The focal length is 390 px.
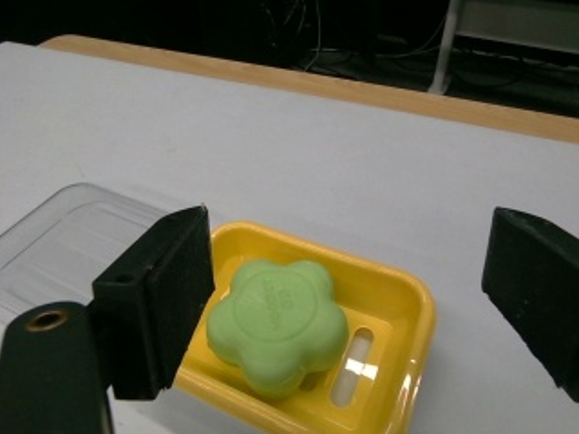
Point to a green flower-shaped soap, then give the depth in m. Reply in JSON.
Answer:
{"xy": [277, 324], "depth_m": 0.171}

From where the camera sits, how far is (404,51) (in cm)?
170.0

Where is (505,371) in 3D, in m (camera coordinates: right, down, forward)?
(0.110, 0.079, 0.192)

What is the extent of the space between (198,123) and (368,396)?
11.02 inches

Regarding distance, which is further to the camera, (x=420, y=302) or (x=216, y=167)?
(x=216, y=167)

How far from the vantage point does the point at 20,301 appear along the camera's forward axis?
0.819ft

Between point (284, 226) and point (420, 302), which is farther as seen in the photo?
point (284, 226)

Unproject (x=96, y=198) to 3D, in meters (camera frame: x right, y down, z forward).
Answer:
(-0.146, -0.014, 0.308)

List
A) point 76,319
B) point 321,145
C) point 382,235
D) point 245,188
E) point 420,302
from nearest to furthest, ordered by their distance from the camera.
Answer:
1. point 76,319
2. point 420,302
3. point 382,235
4. point 245,188
5. point 321,145

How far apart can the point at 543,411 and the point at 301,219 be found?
0.174m

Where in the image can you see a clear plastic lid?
(58, 248)

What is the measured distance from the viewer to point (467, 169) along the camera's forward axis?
29.6 cm

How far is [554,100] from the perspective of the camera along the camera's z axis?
1.428 meters

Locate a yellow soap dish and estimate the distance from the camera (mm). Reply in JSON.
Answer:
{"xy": [398, 299], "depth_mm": 198}

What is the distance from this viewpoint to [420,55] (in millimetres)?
1701

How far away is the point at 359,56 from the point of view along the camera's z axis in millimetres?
1717

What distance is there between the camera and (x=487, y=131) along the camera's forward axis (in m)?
0.327

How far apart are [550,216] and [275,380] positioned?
0.719 feet

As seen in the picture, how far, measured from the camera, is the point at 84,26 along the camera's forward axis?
0.885 m

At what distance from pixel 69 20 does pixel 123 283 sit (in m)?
0.988
